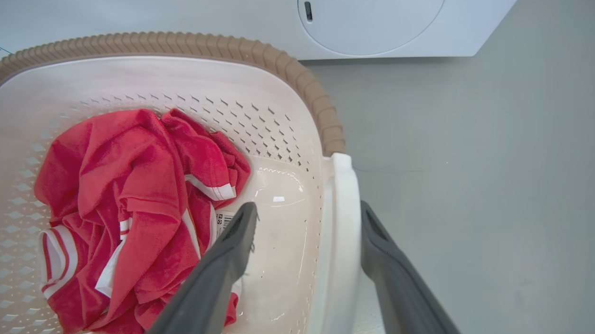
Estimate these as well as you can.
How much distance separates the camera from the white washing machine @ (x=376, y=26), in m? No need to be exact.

0.21

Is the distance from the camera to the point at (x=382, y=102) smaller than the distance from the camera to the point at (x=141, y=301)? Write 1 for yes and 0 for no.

0

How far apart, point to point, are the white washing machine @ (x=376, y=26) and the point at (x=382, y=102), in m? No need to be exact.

0.07

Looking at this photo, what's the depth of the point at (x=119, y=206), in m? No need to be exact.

0.19

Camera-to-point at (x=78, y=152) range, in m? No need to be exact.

0.20

